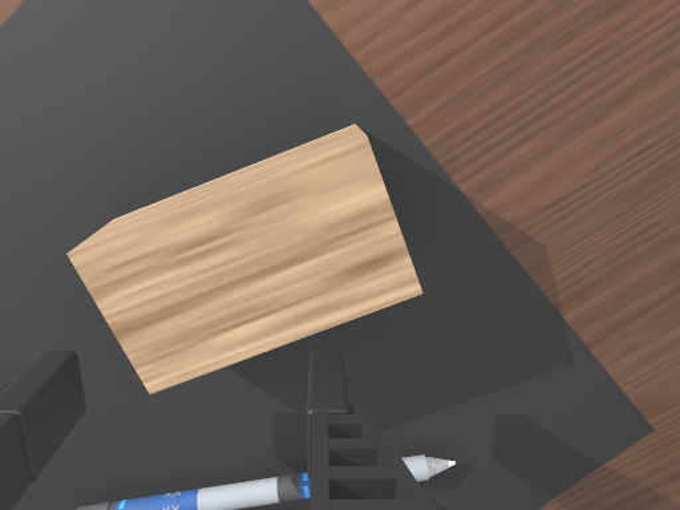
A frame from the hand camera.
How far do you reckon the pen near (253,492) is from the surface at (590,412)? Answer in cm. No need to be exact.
12 cm
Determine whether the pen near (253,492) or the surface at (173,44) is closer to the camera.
the surface at (173,44)
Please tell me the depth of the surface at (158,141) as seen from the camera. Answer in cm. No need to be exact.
15 cm
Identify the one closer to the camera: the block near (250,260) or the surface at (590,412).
the block near (250,260)
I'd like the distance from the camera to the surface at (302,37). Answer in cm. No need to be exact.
15 cm
